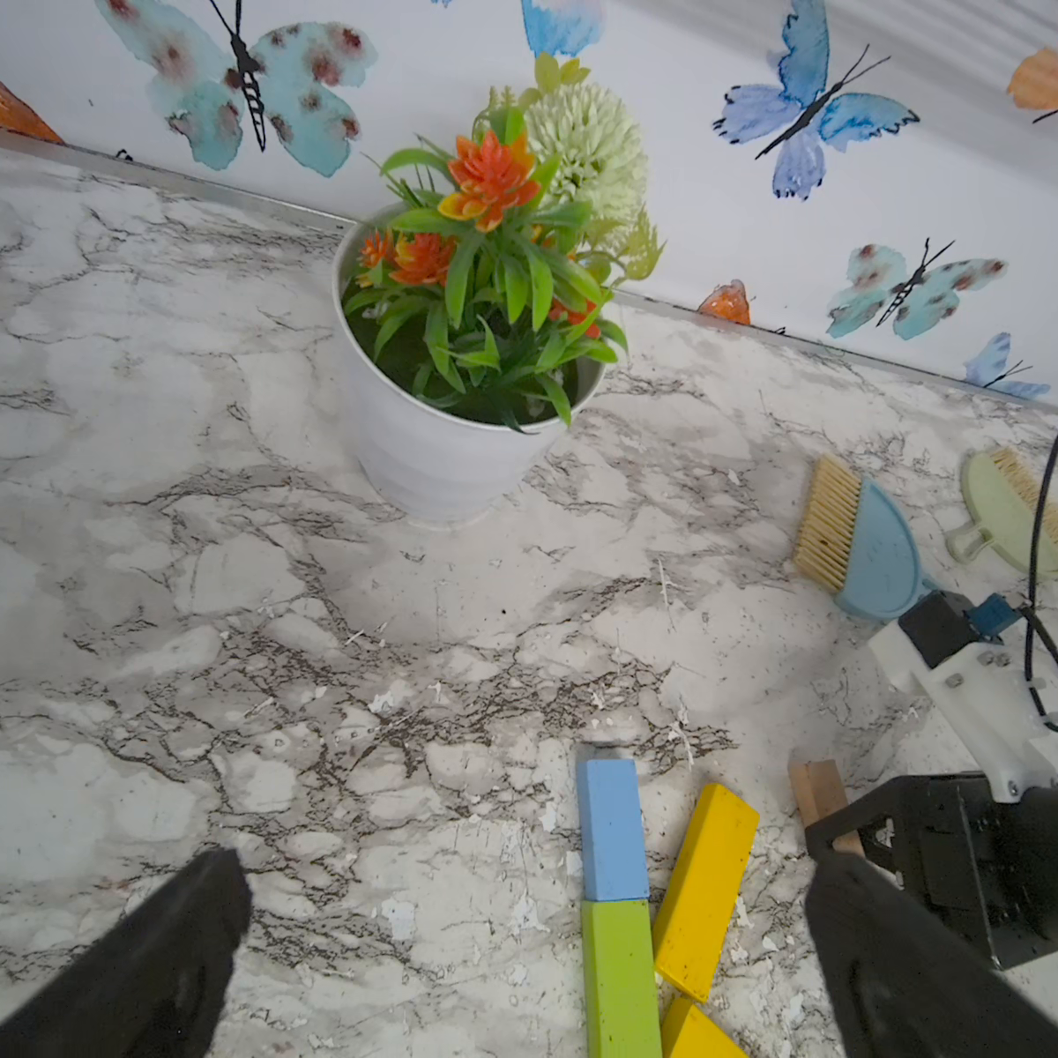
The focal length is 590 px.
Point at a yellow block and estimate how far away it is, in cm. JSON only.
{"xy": [694, 916], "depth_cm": 29.0}
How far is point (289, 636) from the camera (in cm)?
29.8
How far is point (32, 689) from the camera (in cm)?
25.5
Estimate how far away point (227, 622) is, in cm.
29.1
